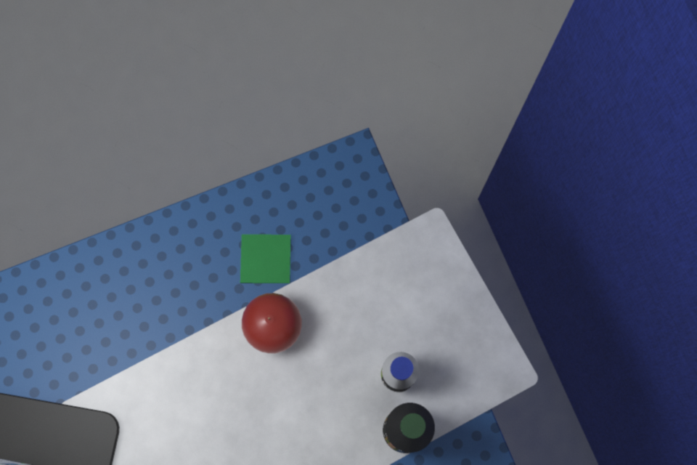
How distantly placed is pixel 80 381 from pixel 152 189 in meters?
1.03

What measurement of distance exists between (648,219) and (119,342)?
77.1 centimetres

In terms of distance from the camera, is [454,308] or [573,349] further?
[573,349]

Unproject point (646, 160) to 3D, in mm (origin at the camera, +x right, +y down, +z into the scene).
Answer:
(400, -96, 1317)

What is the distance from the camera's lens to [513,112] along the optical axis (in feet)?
7.91

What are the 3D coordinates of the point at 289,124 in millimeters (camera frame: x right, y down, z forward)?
(-145, -264, 2405)

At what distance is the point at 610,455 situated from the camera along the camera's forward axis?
82.08 inches

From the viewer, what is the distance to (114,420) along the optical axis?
136.8cm

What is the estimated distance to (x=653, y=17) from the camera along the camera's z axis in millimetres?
1140

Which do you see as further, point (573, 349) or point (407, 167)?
point (407, 167)

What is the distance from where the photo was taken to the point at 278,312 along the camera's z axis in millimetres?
1335

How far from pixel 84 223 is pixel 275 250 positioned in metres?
1.06

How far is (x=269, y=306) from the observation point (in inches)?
52.68

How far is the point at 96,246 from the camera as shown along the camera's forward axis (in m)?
1.43

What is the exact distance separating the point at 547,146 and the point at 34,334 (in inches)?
35.22

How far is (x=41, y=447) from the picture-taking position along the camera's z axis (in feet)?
4.46

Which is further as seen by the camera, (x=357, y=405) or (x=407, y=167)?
(x=407, y=167)

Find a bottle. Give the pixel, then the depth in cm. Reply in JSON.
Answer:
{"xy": [409, 428], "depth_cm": 119.6}
